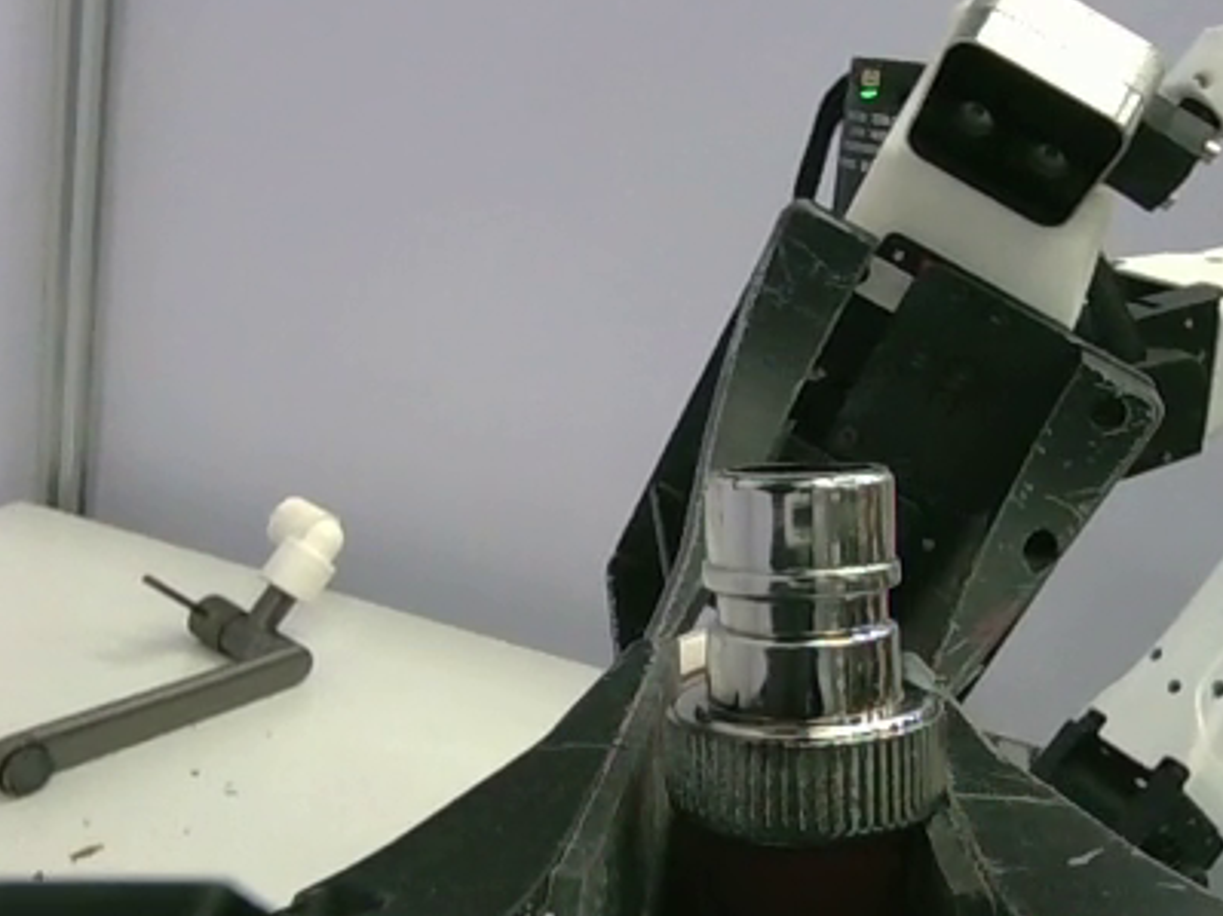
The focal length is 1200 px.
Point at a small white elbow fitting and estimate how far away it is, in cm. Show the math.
Location: (304, 534)
Endpoints: (286, 591), (315, 507)
Span in the image = sqrt((315 - 286)**2 + (591 - 507)**2) = 89 px
True span ~ 5.6 cm
Depth = focal length * true span / span in the image = 1200 * 5.6 / 89 = 75.5 cm
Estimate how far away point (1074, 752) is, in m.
0.535
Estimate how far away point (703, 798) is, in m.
0.111
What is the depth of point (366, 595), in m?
0.924
